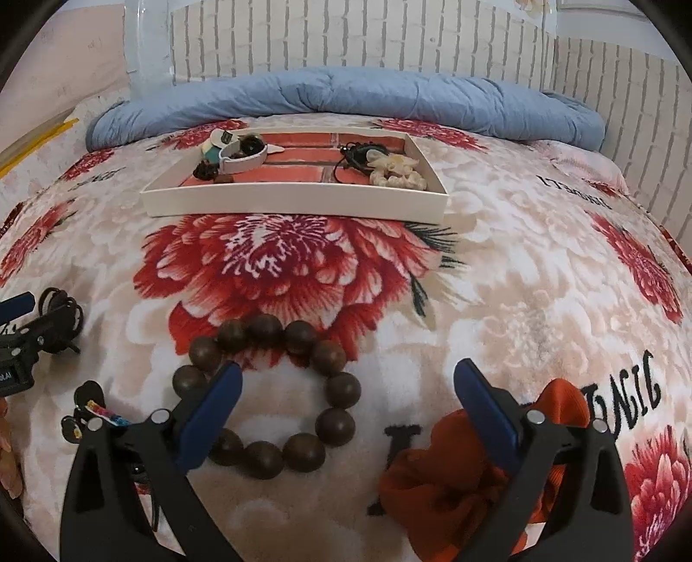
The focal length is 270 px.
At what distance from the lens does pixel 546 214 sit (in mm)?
286

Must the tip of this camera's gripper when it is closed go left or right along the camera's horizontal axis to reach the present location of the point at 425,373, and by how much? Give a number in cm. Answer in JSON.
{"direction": "right", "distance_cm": 4.3}

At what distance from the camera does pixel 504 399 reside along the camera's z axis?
0.074 metres

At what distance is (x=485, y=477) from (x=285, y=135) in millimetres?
484

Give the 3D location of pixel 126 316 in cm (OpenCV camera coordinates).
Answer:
(-16.7, 2.5, 14.9)

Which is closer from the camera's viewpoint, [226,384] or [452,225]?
[226,384]

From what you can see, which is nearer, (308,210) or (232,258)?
(232,258)

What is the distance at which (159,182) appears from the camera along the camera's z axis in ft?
0.824

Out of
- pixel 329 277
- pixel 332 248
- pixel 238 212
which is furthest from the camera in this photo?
pixel 238 212

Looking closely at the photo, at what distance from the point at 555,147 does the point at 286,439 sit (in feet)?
3.068

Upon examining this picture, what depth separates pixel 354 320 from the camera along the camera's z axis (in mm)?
166

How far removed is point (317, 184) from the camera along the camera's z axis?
224 mm

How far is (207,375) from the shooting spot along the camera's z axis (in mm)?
125

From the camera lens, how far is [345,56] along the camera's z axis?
811 millimetres

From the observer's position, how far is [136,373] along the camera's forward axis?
0.122m

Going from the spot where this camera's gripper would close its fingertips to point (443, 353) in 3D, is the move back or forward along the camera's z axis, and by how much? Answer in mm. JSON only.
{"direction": "forward", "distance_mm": 21}

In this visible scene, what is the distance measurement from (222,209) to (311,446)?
0.228 meters

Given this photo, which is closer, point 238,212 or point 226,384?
point 226,384

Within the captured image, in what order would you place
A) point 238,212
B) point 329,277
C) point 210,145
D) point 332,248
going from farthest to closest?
point 210,145 > point 238,212 > point 332,248 > point 329,277

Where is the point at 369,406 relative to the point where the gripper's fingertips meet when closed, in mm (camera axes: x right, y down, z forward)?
(10, 26, -3)

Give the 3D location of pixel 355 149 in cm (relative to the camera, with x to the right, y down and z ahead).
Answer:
(1.2, -18.1, 32.8)

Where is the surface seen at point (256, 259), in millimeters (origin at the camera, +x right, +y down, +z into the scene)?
(-69, -18, 197)

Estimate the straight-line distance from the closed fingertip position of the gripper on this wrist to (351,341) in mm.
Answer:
26

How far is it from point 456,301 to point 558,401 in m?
0.108

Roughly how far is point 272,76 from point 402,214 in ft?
2.314

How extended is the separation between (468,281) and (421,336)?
70 millimetres

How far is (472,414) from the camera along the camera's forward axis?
0.086 metres
